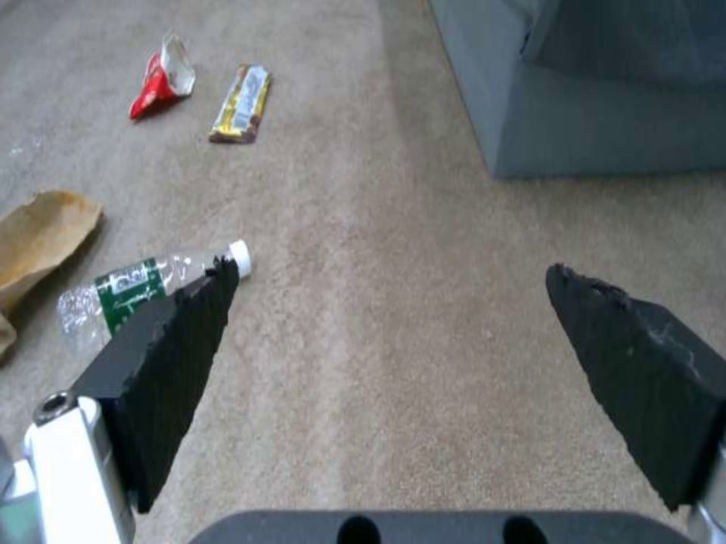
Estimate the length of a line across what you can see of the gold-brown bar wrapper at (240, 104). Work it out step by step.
Physical span ~ 7.0 cm
Endpoints: (225, 99), (261, 113)
Apparent span = sqrt((261 - 225)**2 + (113 - 99)**2) = 39 px
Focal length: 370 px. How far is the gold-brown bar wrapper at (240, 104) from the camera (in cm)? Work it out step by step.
Distance = focal length * physical span / apparent span = 370 * 7.0 / 39 = 66.4 cm
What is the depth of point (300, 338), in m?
0.393
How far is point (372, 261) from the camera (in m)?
0.448
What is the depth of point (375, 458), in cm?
32.5
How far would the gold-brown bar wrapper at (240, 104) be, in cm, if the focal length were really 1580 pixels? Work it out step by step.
Distance = focal length * physical span / apparent span = 1580 * 7.0 / 39 = 283.6 cm
